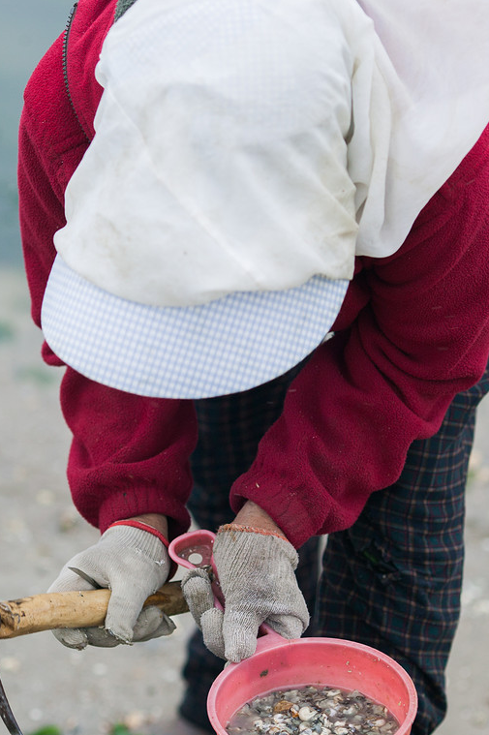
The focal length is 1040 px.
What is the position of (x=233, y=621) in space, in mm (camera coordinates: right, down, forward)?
(-18, 427, 1737)

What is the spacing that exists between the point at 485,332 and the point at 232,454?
796 mm

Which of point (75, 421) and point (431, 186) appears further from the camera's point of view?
point (75, 421)

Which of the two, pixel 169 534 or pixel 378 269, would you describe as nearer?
pixel 378 269

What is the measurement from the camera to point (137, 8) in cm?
138

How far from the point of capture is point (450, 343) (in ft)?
5.70

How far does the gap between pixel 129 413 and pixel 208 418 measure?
364 millimetres

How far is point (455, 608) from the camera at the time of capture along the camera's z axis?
215 cm

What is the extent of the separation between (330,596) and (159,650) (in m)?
1.17

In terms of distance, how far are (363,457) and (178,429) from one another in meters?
0.41

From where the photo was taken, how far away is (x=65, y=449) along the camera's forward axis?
4033 millimetres

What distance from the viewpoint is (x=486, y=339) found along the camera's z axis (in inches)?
70.6

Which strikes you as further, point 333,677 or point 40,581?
point 40,581

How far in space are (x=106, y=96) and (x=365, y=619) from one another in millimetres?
1244

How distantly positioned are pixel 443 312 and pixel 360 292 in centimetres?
15

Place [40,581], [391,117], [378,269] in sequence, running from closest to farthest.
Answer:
[391,117] < [378,269] < [40,581]

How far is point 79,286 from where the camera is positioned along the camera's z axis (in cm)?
145

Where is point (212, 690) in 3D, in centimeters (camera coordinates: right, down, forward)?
(-5, 54, 173)

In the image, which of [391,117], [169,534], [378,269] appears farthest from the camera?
[169,534]

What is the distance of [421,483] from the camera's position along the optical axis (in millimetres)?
2061

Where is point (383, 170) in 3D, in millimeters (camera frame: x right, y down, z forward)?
(189, -267, 1422)

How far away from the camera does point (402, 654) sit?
2.09 m

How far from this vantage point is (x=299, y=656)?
1.88m
